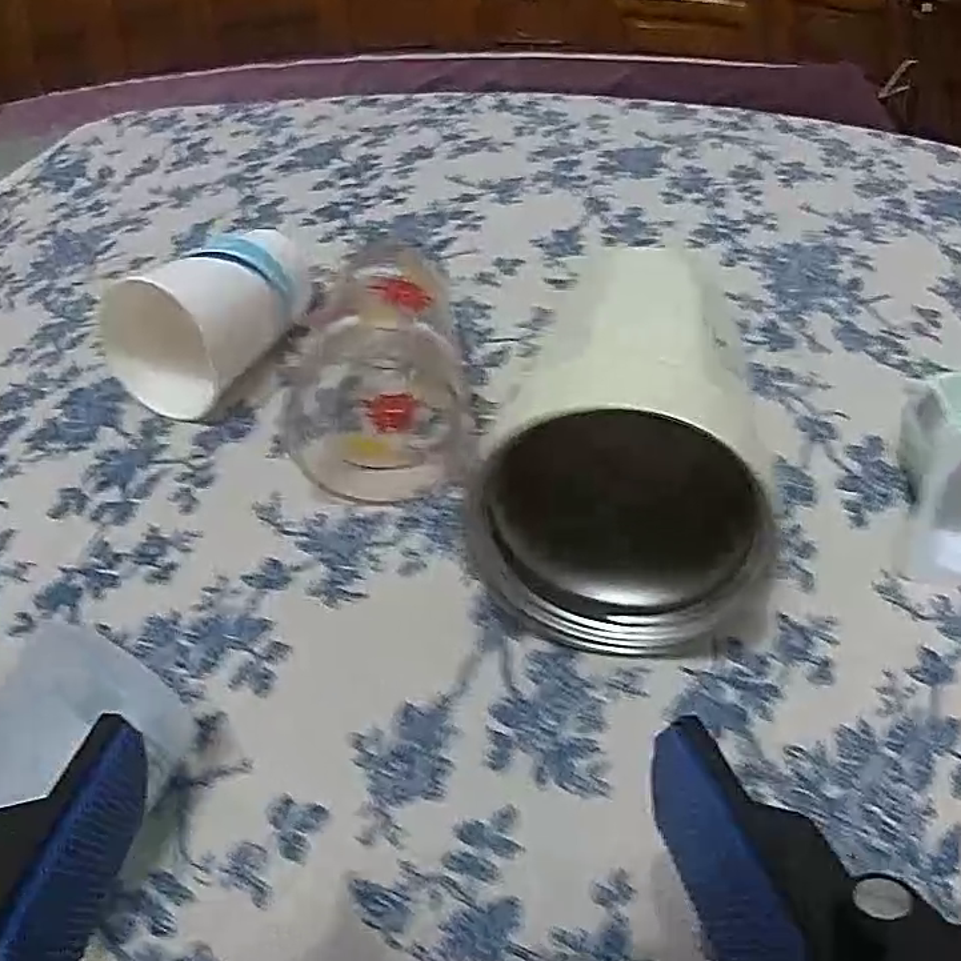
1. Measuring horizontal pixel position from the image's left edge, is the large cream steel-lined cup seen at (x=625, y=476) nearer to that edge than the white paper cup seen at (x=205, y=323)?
no
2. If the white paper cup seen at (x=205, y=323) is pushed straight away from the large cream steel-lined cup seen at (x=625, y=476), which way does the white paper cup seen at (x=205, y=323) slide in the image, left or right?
left
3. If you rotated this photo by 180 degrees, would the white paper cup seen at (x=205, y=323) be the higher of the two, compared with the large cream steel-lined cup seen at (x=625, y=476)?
no
